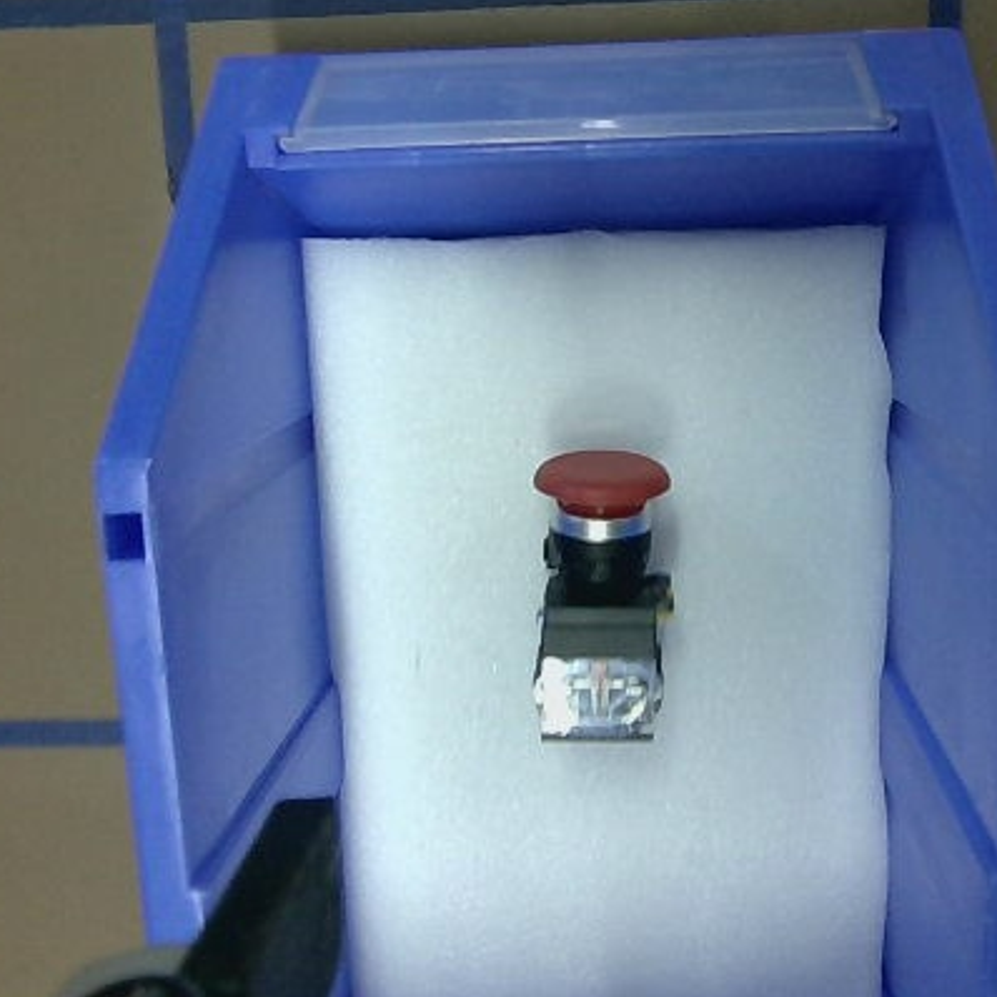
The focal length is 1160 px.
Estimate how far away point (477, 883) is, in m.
0.37
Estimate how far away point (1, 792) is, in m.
0.41
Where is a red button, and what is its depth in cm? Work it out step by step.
Pixel: (597, 484)
Edges: (534, 484), (670, 484)
Size in pixels = 670 - 534 = 136 px
True size ≈ 3.7 cm
Depth = focal length · true size / size in pixels = 1160 · 3.7 / 136 = 31.6 cm
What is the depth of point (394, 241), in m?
0.34
